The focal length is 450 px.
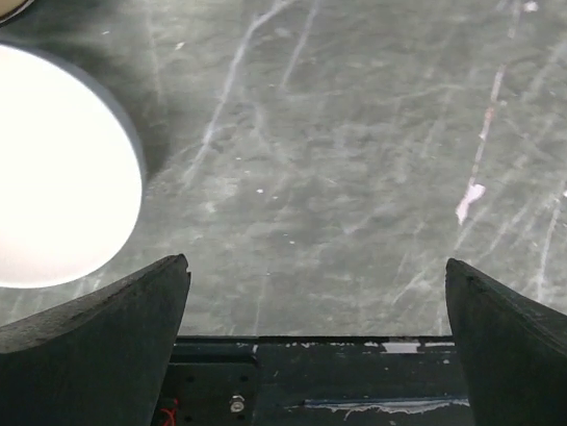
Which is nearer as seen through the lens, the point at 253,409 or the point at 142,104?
the point at 142,104

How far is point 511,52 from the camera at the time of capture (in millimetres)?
277

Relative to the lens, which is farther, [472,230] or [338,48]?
[472,230]

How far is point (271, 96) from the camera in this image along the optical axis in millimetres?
277

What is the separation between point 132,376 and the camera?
113mm

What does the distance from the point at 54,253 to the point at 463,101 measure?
0.259m

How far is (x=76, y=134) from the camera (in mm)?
225

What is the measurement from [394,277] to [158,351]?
240 mm

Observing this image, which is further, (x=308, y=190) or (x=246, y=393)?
(x=246, y=393)

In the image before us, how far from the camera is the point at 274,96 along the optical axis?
0.277m

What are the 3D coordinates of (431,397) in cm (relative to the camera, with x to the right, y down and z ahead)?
(13.3, 16.6, 39.0)

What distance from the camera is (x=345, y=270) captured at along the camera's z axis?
0.331 meters

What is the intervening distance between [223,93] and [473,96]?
0.163 metres

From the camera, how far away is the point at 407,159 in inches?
11.83

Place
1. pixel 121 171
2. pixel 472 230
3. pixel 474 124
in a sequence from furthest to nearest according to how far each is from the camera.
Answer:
pixel 472 230 > pixel 474 124 > pixel 121 171

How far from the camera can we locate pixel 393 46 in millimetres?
270

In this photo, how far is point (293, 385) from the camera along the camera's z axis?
36.7 centimetres

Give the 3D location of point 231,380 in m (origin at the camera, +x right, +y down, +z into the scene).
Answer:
(-0.039, 0.129, 0.351)

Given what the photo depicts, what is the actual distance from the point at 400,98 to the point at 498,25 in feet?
0.252

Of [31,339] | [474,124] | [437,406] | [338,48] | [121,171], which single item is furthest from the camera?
[437,406]

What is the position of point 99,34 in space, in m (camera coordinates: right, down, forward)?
(-0.100, -0.098, 0.257)

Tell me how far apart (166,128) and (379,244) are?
6.48 inches

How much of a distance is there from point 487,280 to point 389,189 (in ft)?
0.656
